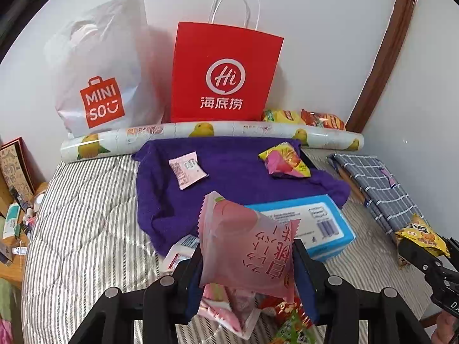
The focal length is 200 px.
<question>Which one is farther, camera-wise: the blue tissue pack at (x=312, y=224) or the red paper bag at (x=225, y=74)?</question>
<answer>The red paper bag.</answer>
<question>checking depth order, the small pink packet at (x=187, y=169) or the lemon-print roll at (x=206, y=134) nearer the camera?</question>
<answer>The small pink packet.</answer>
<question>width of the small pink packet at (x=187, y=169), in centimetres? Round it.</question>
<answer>4 cm.</answer>
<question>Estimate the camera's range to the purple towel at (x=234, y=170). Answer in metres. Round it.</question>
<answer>0.38 m.</answer>
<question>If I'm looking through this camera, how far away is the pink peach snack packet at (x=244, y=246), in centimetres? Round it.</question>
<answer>10 cm.</answer>
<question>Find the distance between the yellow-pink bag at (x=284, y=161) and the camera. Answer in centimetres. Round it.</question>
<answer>37 cm.</answer>
